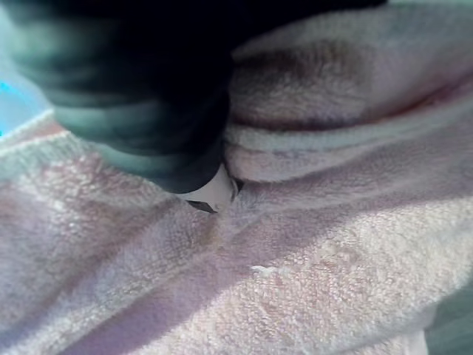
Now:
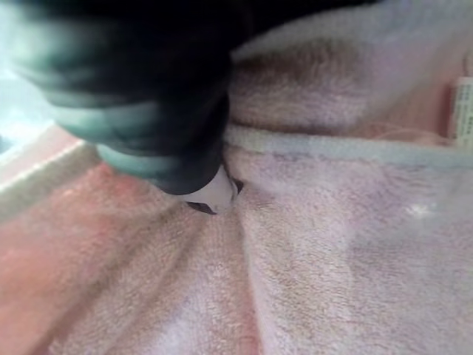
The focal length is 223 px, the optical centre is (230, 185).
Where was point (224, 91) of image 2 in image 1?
on the gripper
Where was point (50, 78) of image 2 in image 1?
on the gripper
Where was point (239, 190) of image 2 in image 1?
moved
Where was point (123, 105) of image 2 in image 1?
on the gripper
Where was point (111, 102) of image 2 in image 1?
on the gripper
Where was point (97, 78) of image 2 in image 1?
on the gripper
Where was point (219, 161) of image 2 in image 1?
on the gripper
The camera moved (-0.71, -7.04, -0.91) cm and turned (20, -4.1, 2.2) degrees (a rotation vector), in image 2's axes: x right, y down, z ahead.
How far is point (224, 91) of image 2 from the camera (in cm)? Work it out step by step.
Match in image 1: it moves with the camera, so can't triangulate
Estimated depth ≈ 6.9 cm
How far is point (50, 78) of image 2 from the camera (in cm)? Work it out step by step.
Match in image 1: it moves with the camera, so can't triangulate
Estimated depth ≈ 4.3 cm
